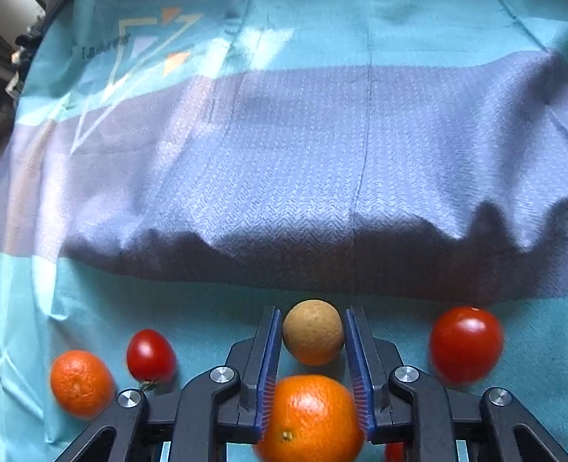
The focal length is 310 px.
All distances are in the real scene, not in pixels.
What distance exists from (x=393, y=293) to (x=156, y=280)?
113 mm

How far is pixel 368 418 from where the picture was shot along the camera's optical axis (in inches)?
2.50

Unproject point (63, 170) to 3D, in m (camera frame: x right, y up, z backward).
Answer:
(-0.220, 0.059, -0.249)

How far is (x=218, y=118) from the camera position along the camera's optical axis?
0.641 ft

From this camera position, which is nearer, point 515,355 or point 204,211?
point 515,355

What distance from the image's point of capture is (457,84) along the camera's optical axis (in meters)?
0.139

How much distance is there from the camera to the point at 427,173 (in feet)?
0.367

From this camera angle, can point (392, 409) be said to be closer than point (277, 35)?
Yes

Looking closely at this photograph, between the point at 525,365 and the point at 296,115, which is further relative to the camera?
the point at 296,115

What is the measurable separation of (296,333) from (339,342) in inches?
0.65

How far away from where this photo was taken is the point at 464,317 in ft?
0.306

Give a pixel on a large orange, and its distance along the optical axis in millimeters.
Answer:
(310,428), 86 millimeters

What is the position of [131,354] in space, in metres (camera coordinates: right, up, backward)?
(-0.078, -0.061, -0.136)

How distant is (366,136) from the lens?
14.8 cm

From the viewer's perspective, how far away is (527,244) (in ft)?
0.274

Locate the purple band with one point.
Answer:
(365, 233)

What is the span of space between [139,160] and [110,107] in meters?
0.118

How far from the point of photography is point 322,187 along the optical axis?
0.128 metres

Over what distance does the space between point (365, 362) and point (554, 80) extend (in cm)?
17.7
